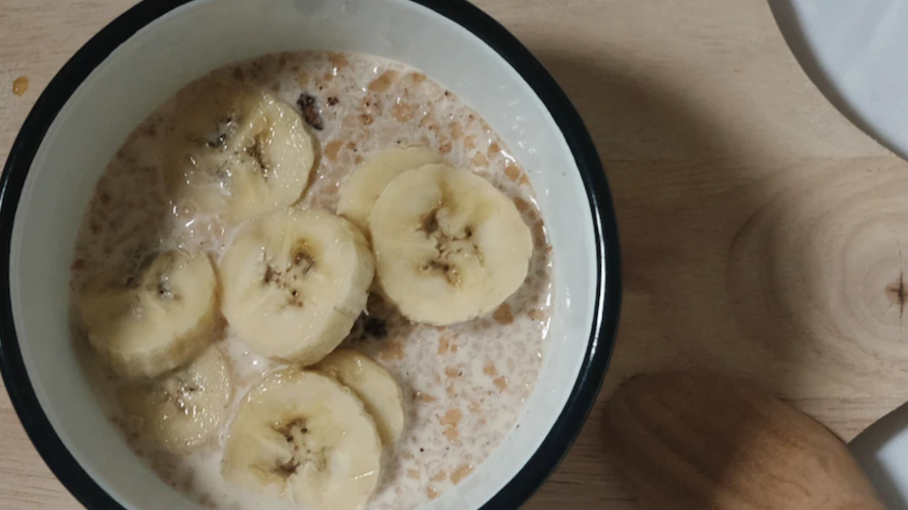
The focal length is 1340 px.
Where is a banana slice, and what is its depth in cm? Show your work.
Pixel: (448, 245)
Endpoints: (383, 189), (509, 295)
Size in the image = √((509 − 383)² + (295 − 189)²) = 165 px
True size ≈ 3.2 cm
Depth = focal length × true size / size in the image = 1340 × 3.2 / 165 = 26.0 cm
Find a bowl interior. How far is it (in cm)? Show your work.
Pixel: (191, 60)
Endpoints: (36, 392), (528, 86)
Size in the image = √((528 − 36)² + (392 − 86)²) = 579 px
True size ≈ 11.1 cm
Depth = focal length × true size / size in the image = 1340 × 11.1 / 579 = 25.7 cm
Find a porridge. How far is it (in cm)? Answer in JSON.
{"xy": [314, 291], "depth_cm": 26.1}
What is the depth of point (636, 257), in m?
0.28
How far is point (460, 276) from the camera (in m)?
0.27
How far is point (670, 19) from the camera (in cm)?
28.4
